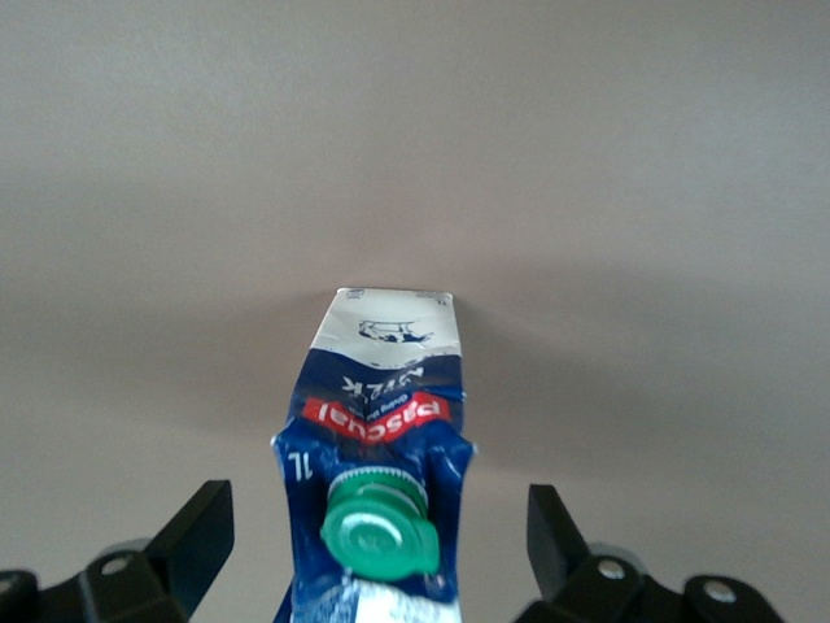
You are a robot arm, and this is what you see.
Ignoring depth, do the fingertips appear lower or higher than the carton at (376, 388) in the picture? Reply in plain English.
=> The fingertips are lower in the picture.
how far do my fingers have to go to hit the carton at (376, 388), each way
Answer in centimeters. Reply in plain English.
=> Go 0.5 centimeters to the left, 2.7 centimeters up and 3.3 centimeters forward.
